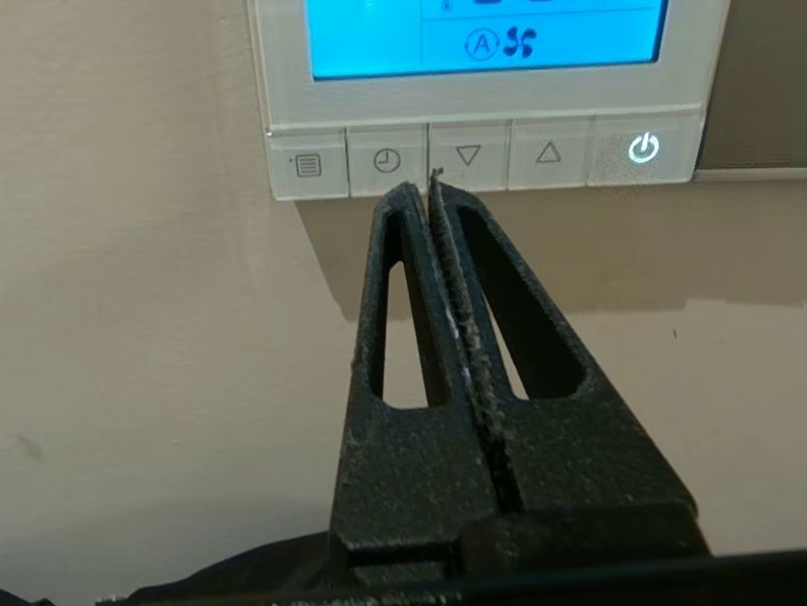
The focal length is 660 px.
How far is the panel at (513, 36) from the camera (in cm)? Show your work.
Real size: about 8.1 cm
Endpoints: (257, 36), (722, 36)
Size in pixels = 722 - 257 = 465 px
Distance from the camera = focal length * real size / size in pixels = 660 * 8.1 / 465 = 11.5 cm
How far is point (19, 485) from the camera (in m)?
0.20
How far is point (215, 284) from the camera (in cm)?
16.1
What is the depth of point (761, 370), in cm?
17.1
